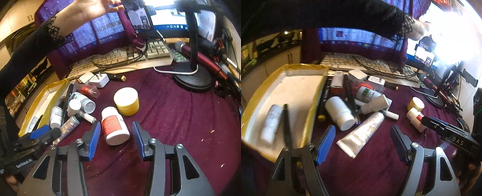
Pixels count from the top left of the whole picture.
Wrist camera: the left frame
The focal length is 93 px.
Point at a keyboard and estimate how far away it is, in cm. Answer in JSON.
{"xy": [120, 57], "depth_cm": 29.3}
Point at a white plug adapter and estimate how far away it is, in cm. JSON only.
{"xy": [99, 80], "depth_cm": 23.9}
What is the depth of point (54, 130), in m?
0.125
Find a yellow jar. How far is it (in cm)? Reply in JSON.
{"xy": [126, 101], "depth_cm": 14.0}
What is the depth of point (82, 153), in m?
0.063
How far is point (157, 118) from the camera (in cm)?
13.2
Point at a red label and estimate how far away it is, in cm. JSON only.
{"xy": [114, 126], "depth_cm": 11.6}
